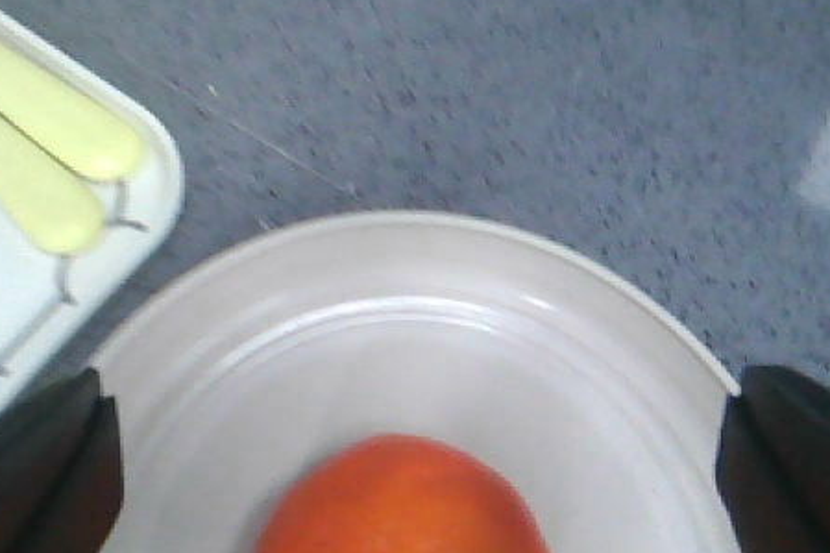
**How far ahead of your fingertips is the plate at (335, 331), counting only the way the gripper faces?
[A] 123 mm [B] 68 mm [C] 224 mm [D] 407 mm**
A

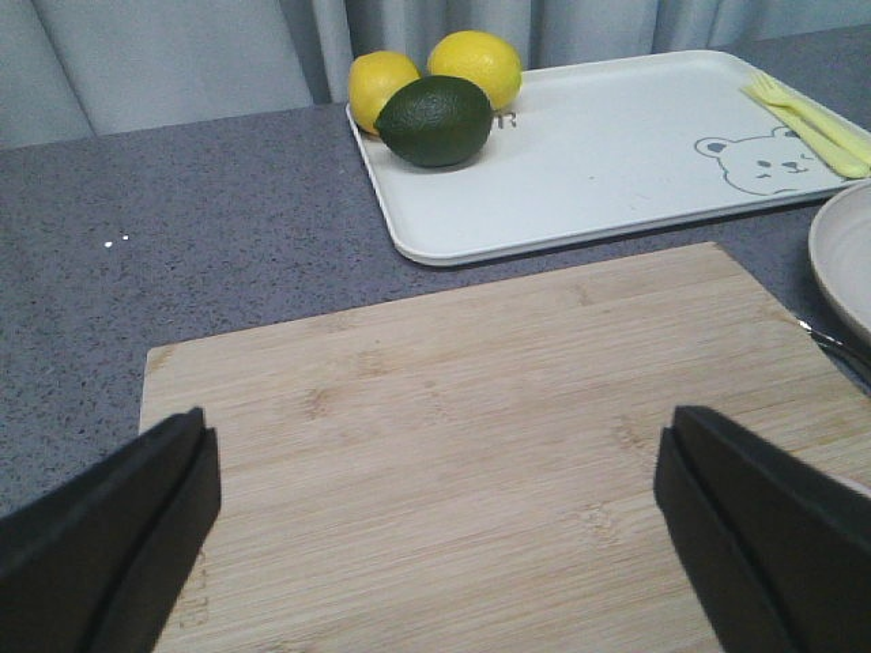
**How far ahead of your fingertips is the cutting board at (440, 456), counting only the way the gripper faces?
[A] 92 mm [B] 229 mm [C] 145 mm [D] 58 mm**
C

